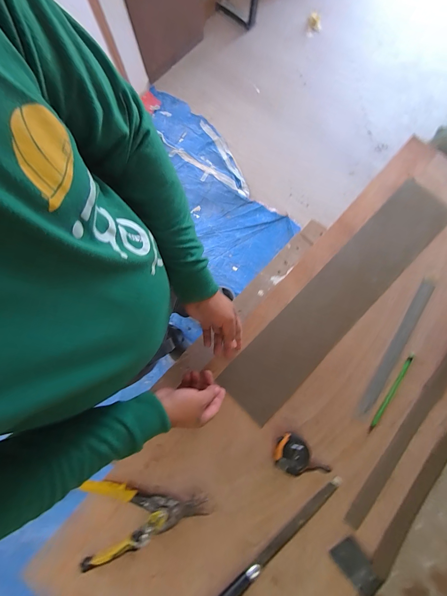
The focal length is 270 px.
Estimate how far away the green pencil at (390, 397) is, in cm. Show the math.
Opposite edges: (413, 354), (369, 432)
Actual size parallel to the image plane ≈ 17.3 cm
Apparent size = √((413 − 369)² + (432 − 354)²) = 90 px
Depth = focal length × actual size / apparent size = 270 × 17.3 / 90 = 51.9 cm
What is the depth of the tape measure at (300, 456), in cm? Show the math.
Opposite edges: (287, 432), (327, 473)
Actual size parallel to the image plane ≈ 10.4 cm
Apparent size = √((327 − 287)² + (473 − 432)²) = 57 px
Depth = focal length × actual size / apparent size = 270 × 10.4 / 57 = 49.3 cm
